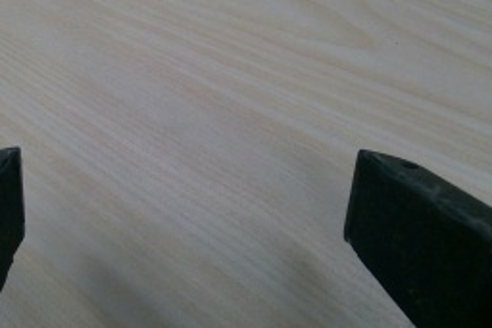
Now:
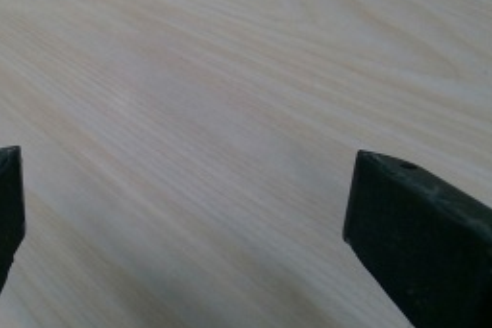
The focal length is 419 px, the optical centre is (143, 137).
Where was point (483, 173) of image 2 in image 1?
[392, 138]
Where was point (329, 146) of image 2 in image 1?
[247, 116]
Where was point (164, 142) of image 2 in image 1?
[80, 116]
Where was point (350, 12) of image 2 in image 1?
out of view
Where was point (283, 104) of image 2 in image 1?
[203, 76]
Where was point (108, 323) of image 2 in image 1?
[11, 302]
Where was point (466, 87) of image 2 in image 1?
[379, 57]
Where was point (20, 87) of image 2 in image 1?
out of view
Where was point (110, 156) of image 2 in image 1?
[24, 131]
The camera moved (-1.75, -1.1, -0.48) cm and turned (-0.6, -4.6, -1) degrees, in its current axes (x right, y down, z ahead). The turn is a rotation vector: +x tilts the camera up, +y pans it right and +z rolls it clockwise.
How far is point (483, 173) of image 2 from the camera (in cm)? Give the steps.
In image 1: (392, 138)
Lens distortion: small
Without the rotation = (392, 138) rotated by (0.6, 4.6, 1) degrees = (440, 138)
Disparity in x = 440 - 483 = -43 px
Pixels from centre = 440 - 143 = 297 px
Depth = (focal length * move right - pixels from centre * move ahead) / disparity = (419 * (-1.75) - 297 * (-0.48)) / (-43) = (-733.25 - (-142.56)) / (-43) = -590.69 / (-43) = 13.7 cm
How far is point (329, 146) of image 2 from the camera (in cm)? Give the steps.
In image 1: (247, 116)
Lens distortion: small
Without the rotation = (247, 116) rotated by (0.6, 4.6, 1) degrees = (284, 113)
Disparity in x = 284 - 329 = -45 px
Pixels from centre = 284 - 143 = 141 px
Depth = (focal length * move right - pixels from centre * move ahead) / disparity = (419 * (-1.75) - 141 * (-0.48)) / (-45) = (-733.25 - (-67.68)) / (-45) = -665.57 / (-45) = 14.8 cm
